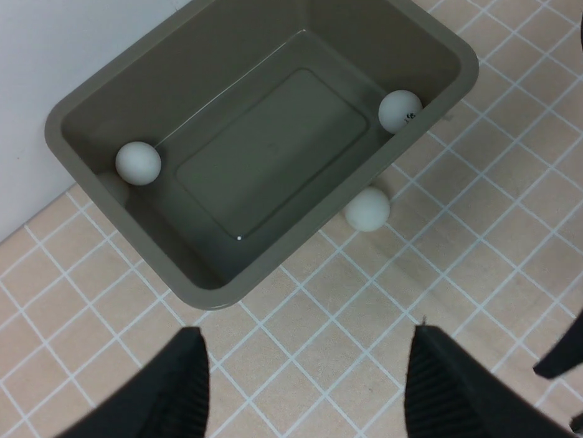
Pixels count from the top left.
Prompt: What's the depth of the spot at pixel x=511, y=415 in this frame? Tell me briefly.
Response: Maybe 8.1cm.

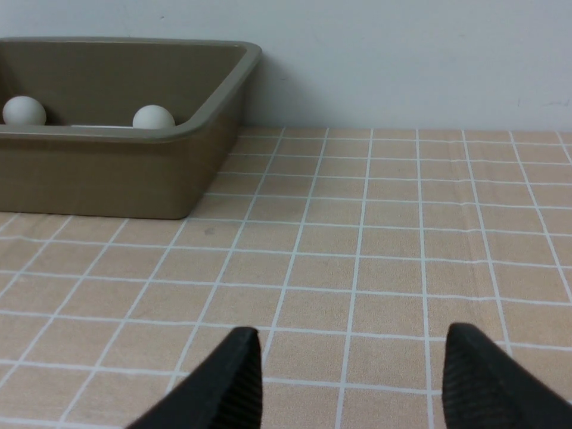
Prompt: What's the depth of the spot at pixel x=95, y=78 in this frame? Tell me briefly.
Response: Maybe 59.0cm.

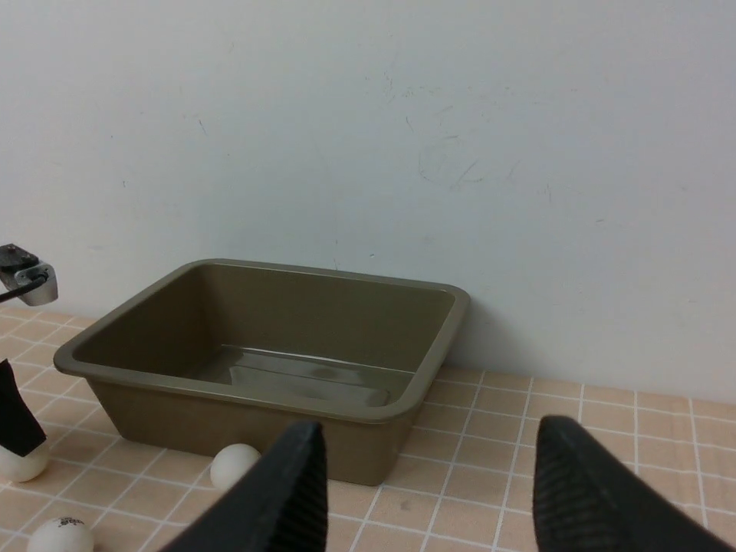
Prompt: What's the depth of the spot at pixel x=158, y=236 in this frame? Tell me briefly.
Response: Maybe 77.0cm.

